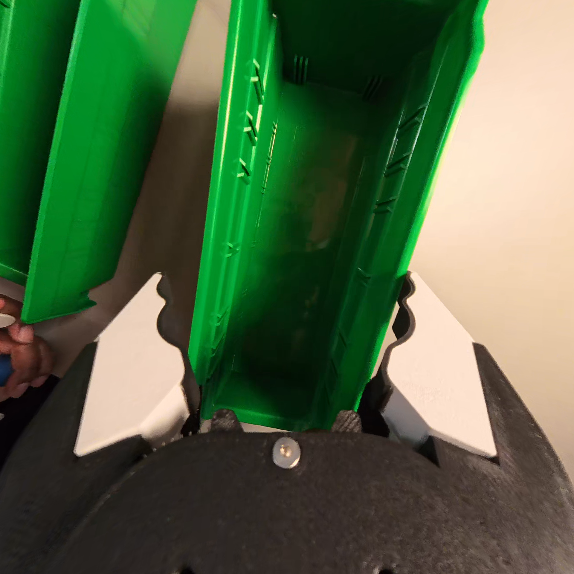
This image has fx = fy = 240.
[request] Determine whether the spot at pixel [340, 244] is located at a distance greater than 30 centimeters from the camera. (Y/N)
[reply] N
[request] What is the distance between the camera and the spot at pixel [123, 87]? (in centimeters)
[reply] Somewhere near 16.1 centimeters.
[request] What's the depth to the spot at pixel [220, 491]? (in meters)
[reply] About 0.045 meters from the camera.
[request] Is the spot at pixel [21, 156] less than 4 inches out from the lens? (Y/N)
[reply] N
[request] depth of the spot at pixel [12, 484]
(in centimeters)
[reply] That's 4.8 centimeters.
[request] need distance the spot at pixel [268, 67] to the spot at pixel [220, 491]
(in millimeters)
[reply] My estimate is 193 millimeters.
